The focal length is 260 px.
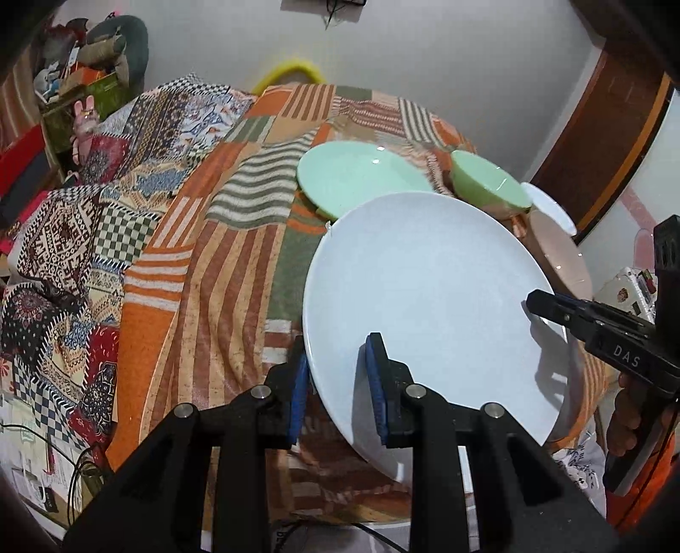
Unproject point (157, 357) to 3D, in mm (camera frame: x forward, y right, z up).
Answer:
(169, -152, -68)

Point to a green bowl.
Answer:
(489, 181)

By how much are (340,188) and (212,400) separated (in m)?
0.262

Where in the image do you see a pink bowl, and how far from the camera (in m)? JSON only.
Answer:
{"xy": [562, 254], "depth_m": 0.303}

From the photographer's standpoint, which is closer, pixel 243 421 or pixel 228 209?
pixel 243 421

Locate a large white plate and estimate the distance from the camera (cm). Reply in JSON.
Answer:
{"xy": [429, 298], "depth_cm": 15.1}

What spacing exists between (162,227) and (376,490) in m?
0.374

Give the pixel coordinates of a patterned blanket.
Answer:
[64,239]

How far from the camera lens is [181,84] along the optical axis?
52.3cm

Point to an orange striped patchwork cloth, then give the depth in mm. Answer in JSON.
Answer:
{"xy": [204, 277], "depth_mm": 194}

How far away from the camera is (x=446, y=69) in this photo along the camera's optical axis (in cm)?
110.6

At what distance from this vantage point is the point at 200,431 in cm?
6.1

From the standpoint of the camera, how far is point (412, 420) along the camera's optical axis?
0.228ft

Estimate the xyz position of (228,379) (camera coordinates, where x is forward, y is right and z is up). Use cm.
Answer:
(16.0, -7.8, -7.3)

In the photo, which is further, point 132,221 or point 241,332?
point 132,221

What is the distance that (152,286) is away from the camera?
0.719 feet

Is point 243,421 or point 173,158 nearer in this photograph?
point 243,421

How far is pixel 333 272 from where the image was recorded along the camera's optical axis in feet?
0.423

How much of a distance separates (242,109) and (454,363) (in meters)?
0.753

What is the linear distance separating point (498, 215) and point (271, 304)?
30.6 cm

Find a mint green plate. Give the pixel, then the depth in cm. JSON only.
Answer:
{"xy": [361, 174], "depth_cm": 33.5}

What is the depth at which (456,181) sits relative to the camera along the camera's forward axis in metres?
0.320

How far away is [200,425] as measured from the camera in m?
0.063
